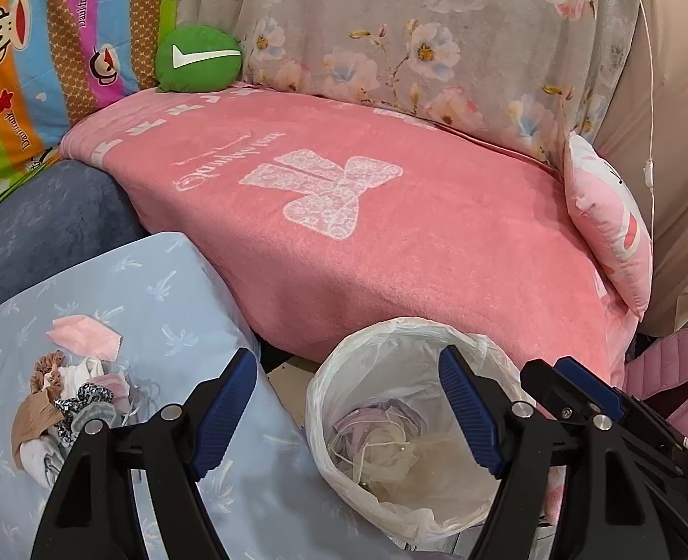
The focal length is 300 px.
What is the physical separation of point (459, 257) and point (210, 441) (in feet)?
1.315

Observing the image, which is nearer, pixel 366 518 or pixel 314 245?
pixel 366 518

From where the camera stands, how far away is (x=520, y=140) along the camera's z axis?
0.700 metres

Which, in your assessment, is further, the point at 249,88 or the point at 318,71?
the point at 249,88

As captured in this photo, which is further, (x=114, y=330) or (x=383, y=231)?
(x=383, y=231)

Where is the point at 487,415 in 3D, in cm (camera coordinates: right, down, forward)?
(4.3, 4.1, 7.6)

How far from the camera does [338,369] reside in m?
0.306

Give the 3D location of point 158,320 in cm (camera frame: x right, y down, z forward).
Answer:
(-22.7, 5.1, 31.6)

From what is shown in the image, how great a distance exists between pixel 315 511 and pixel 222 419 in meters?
0.202

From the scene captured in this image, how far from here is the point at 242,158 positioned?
20.31 inches

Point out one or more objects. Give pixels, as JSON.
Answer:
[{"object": "pink quilted garment", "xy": [685, 367]}, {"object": "thin white plastic bag", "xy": [342, 391]}]

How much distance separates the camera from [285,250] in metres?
0.391

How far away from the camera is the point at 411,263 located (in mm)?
389

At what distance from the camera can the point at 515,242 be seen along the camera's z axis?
45.4 cm

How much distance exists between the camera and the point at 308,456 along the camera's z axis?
246 mm

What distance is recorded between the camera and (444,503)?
0.305m

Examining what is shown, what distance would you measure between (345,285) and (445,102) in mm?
703

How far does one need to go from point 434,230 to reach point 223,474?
1.388 ft
